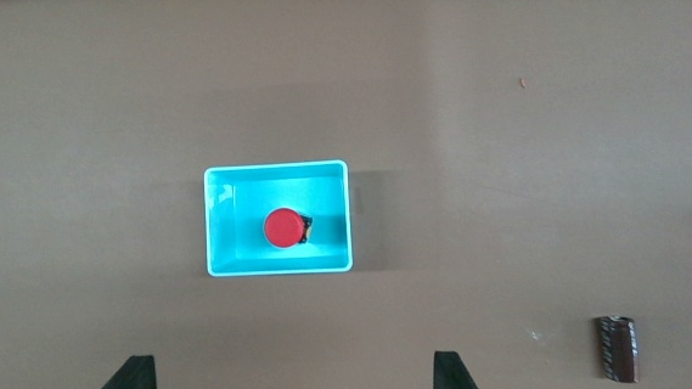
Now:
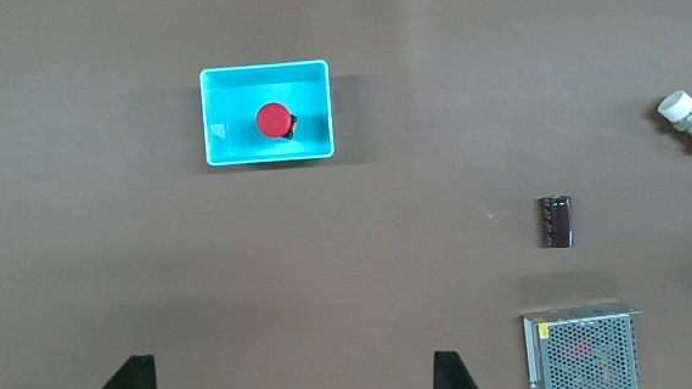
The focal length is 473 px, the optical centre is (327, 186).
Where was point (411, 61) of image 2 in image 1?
[442, 156]
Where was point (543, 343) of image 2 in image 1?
out of view
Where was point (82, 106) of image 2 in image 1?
[81, 198]
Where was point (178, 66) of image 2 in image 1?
[184, 157]
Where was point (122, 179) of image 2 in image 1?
[118, 279]
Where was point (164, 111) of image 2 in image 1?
[168, 206]
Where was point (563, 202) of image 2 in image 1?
[625, 326]
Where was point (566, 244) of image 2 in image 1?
[630, 377]
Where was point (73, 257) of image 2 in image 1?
[61, 364]
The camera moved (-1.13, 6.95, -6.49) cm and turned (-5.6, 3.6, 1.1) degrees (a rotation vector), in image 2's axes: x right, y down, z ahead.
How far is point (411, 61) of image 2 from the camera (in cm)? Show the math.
Match in image 1: (442, 156)
Lens distortion: small
Without the rotation = (442, 156) rotated by (5.6, -3.6, -1.1) degrees = (411, 108)
Disparity in y = 108 - 61 = 47 px
Pixels from centre = 108 - 186 = -78 px
Depth = (focal length * move down - pixels from centre * move ahead) / disparity = (473 * 6.95 - (-78) * (-6.49)) / 47 = (3287.35 - 506.22) / 47 = 2781.13 / 47 = 59.2 cm
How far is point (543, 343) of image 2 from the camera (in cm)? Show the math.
Match in image 1: out of view, so can't triangulate
Depth by eye: about 56.9 cm
